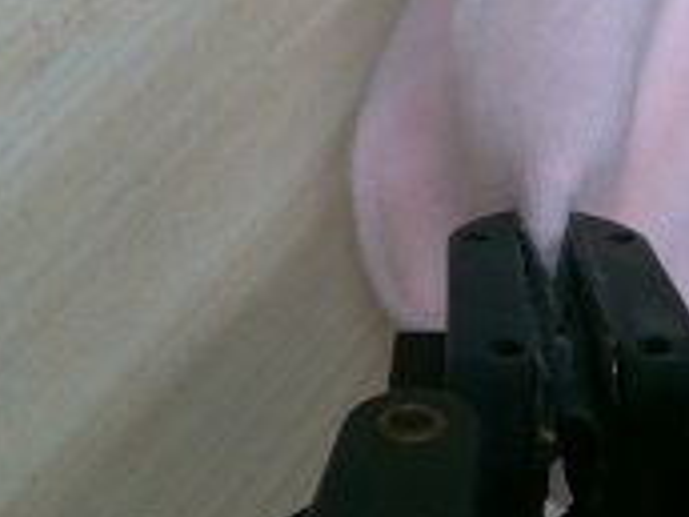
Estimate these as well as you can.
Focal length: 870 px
Measured from the camera, point (98,366) is 13.0 cm away.
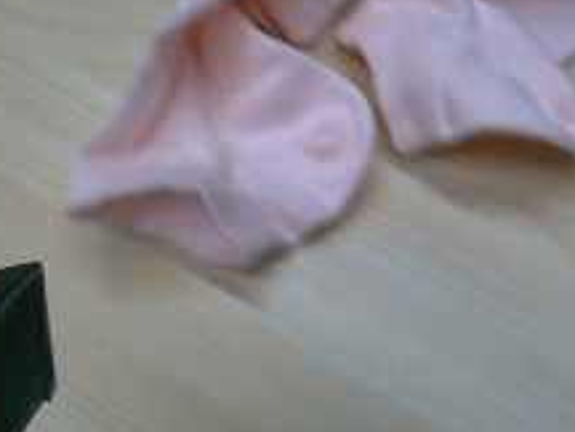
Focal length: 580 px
Measured from the camera, point (73,65) is 22.3 cm away.
